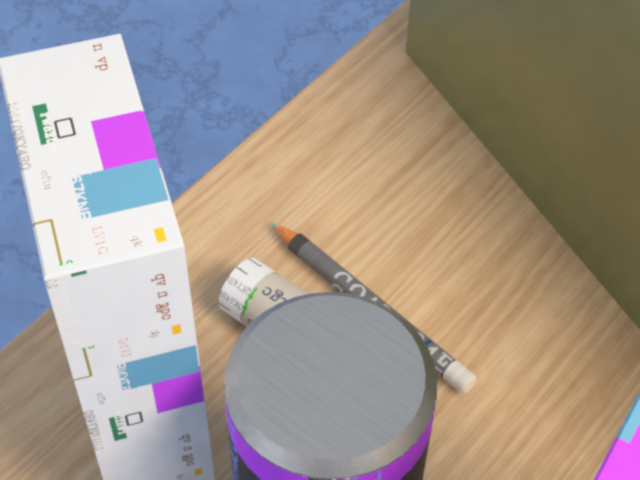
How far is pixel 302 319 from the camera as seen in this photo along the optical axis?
0.397 meters

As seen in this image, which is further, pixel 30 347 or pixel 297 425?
pixel 30 347

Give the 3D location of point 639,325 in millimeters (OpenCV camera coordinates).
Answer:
(137, 37, 539)

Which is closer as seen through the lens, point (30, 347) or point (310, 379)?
point (310, 379)

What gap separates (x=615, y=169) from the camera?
1.659 feet

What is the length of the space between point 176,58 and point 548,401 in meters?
1.109

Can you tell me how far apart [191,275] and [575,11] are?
0.654 feet

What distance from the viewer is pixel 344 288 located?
0.542 meters

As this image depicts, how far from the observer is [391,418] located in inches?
14.81

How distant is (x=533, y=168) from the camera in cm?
56.6

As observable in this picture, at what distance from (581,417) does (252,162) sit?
0.635 ft

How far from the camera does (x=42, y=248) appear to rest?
1.133ft

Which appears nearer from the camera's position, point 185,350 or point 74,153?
point 74,153

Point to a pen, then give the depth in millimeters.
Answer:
(353, 285), 541 millimeters

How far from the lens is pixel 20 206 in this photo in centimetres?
141.4

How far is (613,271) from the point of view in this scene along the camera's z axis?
1.771ft

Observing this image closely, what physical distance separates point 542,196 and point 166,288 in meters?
0.257

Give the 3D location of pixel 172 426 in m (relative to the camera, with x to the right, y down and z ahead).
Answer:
(-0.050, 0.063, 0.425)
